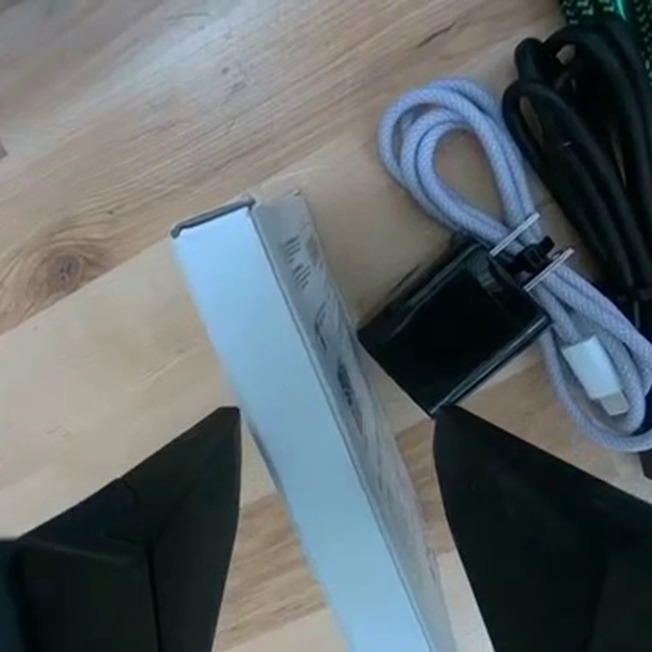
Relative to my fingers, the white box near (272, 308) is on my left.
